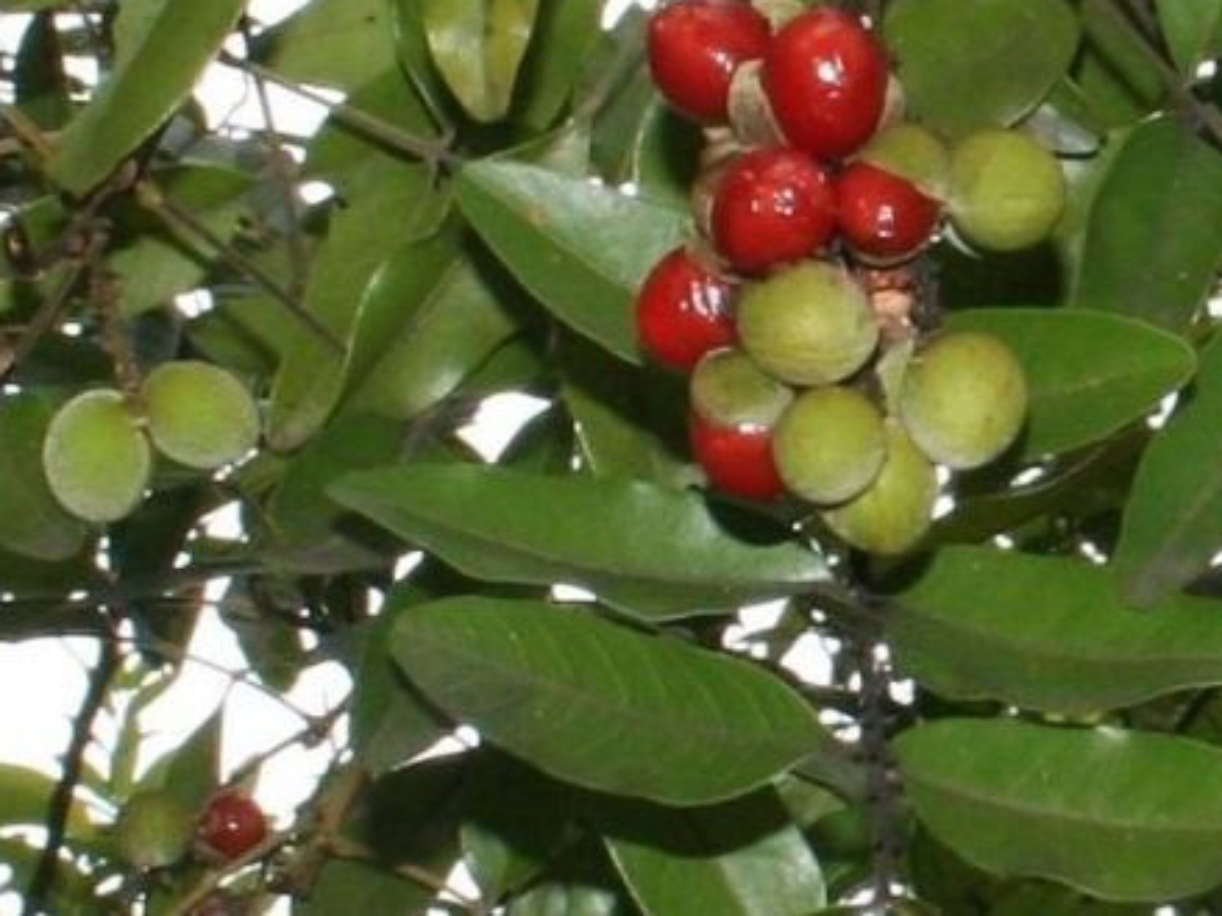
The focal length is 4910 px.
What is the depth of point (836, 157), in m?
0.607
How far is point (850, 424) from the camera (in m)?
0.601
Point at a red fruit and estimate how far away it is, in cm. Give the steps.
Position in the image: (825, 82)
Edge pixels: (816, 9), (836, 157)
Size in the image = sqrt((836 - 816)^2 + (157 - 9)^2) = 149 px
Physical size: about 1.8 cm
Distance from the camera = focal length * physical size / size in the image = 4910 * 1.8 / 149 = 59.3 cm
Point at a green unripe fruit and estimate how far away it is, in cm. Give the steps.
Position in the image: (808, 324)
Edge pixels: (739, 313), (878, 335)
Size in the image = sqrt((878 - 739)^2 + (335 - 313)^2) = 141 px
Physical size: about 1.7 cm
Distance from the camera = focal length * physical size / size in the image = 4910 * 1.7 / 141 = 59.2 cm
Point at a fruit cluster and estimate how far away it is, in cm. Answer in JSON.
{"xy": [828, 271], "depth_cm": 59.5}
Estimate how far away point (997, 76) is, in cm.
73.1
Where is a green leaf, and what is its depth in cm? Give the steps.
Position in the image: (577, 538)
Edge pixels: (332, 488), (822, 583)
Size in the image = sqrt((822 - 332)^2 + (583 - 488)^2) = 499 px
Physical size: about 6.6 cm
Distance from the camera = focal length * physical size / size in the image = 4910 * 6.6 / 499 = 64.9 cm
